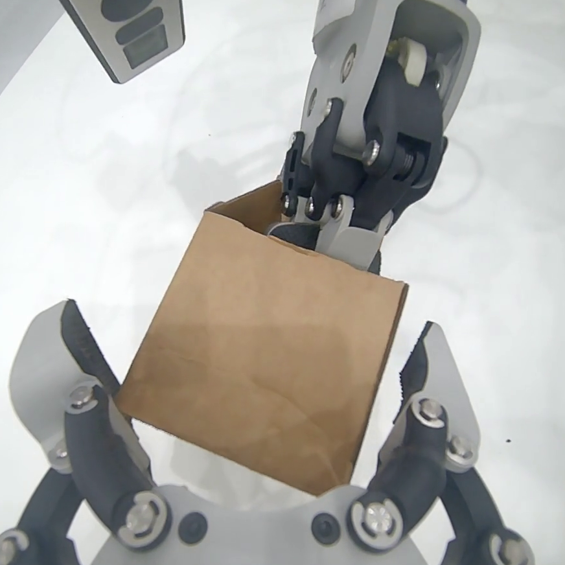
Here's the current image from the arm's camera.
(1) How wide does the box measure? Use a full sentence.
Solution: The width of the box is 7.7 cm.
